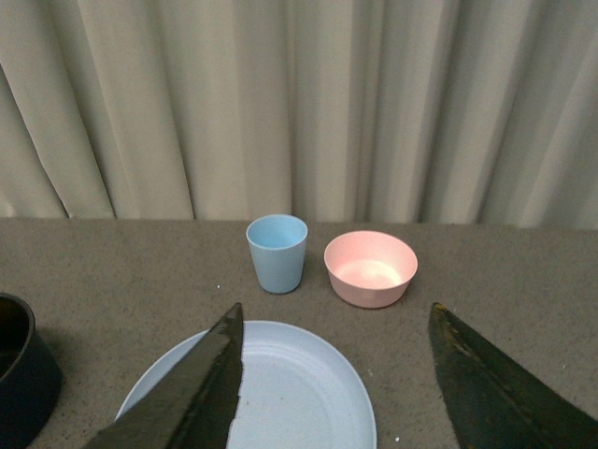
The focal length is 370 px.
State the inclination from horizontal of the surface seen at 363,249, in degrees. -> Around 68 degrees
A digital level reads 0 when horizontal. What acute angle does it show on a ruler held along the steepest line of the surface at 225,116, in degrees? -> Around 89 degrees
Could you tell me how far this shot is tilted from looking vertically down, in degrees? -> Around 58 degrees
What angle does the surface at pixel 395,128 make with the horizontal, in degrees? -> Around 89 degrees
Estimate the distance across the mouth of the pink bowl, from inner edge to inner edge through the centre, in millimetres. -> Around 114mm
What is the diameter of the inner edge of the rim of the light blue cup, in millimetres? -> Around 70mm
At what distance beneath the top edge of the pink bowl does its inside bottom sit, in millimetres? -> Around 45mm
